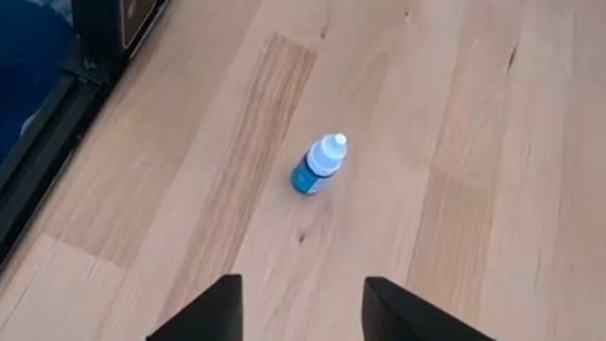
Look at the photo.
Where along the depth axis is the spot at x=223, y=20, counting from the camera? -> ~336 mm.
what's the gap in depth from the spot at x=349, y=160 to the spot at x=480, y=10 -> ~104 mm.
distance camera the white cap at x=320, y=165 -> ~273 mm.
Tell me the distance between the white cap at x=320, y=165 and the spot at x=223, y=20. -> ~126 mm.
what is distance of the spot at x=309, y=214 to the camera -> ~295 mm.
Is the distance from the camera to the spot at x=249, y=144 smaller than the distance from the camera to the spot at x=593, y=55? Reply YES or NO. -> YES.
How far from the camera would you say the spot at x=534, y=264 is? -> ~333 mm.
